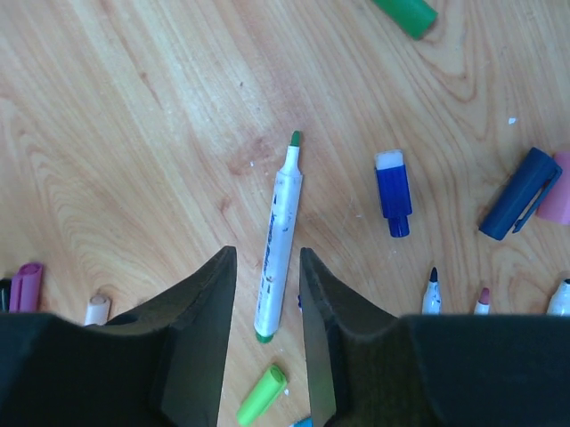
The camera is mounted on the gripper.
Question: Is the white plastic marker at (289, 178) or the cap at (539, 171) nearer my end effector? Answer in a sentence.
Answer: Of the white plastic marker at (289, 178) and the cap at (539, 171), the one closer to the gripper's fingertips is the white plastic marker.

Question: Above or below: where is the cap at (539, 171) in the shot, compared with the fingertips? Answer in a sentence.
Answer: The cap at (539, 171) appears above the fingertips in the shot.

